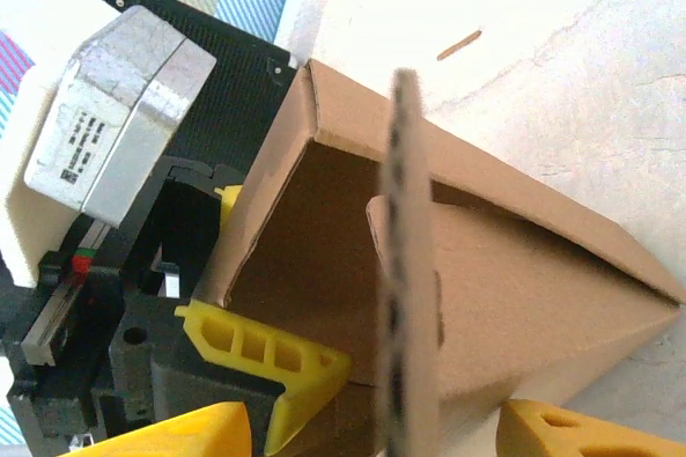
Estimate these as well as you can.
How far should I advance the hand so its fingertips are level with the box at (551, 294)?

Approx. 0.032 metres.

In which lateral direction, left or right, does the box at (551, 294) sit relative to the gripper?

Right.

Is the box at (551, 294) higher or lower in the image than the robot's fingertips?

Higher.

